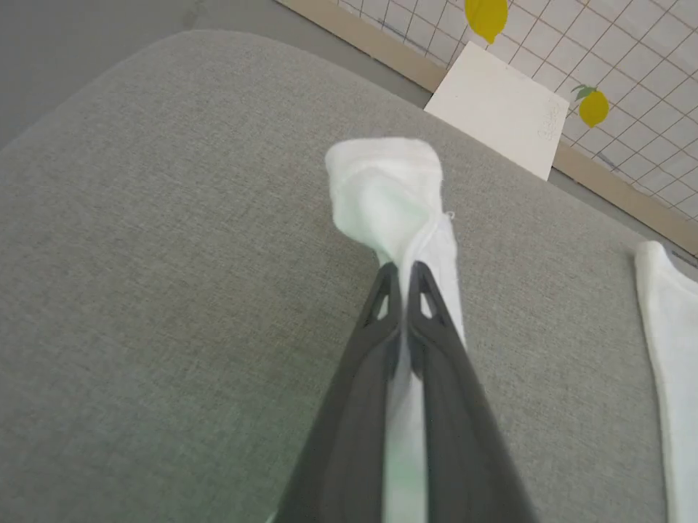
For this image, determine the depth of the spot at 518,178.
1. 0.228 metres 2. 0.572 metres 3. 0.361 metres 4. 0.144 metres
1
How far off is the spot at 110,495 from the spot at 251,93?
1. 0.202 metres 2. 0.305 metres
1
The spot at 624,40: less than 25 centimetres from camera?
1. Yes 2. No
2
